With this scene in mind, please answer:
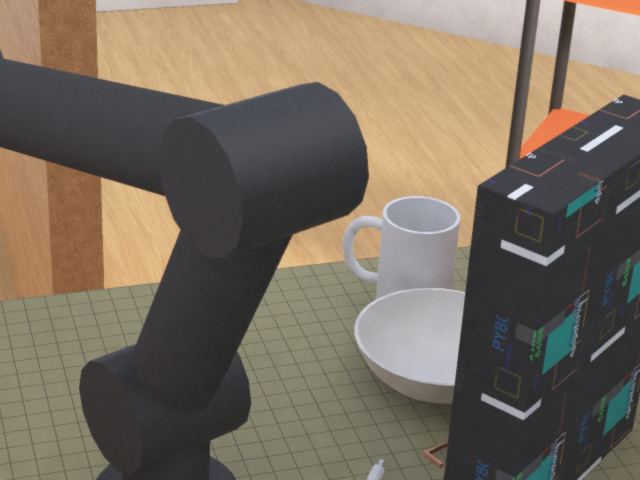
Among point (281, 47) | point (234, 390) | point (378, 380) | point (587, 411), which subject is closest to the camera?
point (234, 390)

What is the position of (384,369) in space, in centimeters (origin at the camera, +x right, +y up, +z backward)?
(5.3, -10.6, -119.6)

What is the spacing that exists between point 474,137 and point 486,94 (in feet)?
0.851

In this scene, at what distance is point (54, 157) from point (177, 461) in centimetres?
22.8

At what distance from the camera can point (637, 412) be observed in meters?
1.238

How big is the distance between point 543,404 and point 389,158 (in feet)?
7.654

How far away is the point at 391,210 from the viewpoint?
133.3 cm

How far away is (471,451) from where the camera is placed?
105.5cm

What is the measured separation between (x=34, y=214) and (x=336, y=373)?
1.066m

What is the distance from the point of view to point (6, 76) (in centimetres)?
101.4

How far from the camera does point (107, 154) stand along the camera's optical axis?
908 millimetres

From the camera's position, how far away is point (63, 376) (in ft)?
4.076

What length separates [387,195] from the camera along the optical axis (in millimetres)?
3188

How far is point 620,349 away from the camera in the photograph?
112.1 centimetres

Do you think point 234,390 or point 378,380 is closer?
point 234,390

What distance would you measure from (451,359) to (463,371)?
0.256 metres

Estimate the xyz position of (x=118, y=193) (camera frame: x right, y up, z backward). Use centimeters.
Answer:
(-43.4, 10.0, -313.6)

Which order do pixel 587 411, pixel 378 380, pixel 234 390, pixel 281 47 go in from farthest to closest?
pixel 281 47 > pixel 378 380 > pixel 587 411 > pixel 234 390

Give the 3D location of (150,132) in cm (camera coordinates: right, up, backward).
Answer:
(-10.2, 6.5, -87.4)

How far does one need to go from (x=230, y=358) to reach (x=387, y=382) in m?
0.282

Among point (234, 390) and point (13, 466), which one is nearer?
point (234, 390)

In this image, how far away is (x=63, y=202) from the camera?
2.013 meters
